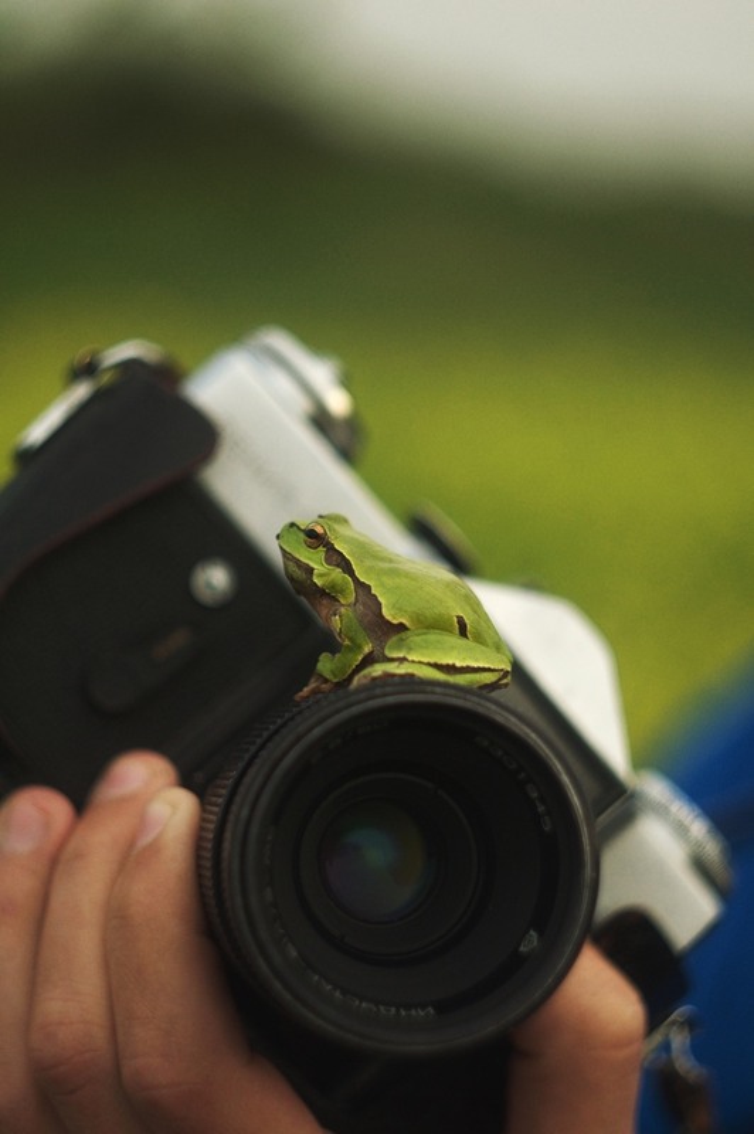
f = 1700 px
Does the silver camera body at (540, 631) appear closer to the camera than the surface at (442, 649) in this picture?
no
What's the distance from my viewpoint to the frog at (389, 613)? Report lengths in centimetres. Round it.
23cm
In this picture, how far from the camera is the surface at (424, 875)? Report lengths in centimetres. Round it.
26cm
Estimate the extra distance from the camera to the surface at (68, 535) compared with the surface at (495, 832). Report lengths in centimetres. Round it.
7cm
